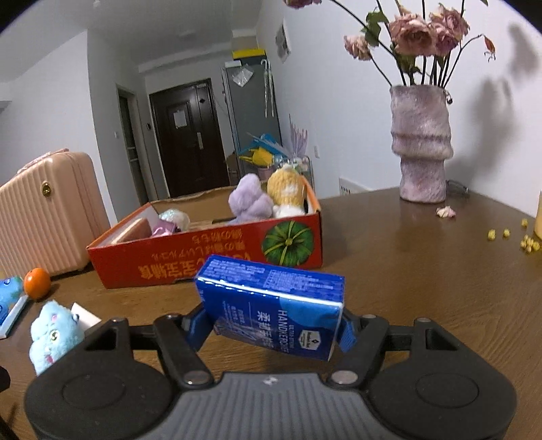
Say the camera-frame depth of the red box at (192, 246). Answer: ~0.29 metres
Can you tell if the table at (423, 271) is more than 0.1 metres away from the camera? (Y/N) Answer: Y
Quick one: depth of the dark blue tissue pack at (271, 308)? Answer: ~0.11 metres
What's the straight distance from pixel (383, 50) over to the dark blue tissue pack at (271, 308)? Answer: ~1.02 metres
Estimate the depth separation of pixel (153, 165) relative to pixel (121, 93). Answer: ~1.10 metres
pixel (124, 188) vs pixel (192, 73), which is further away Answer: pixel (192, 73)
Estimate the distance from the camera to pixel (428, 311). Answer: ~0.20 metres
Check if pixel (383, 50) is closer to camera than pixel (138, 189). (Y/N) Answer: Y
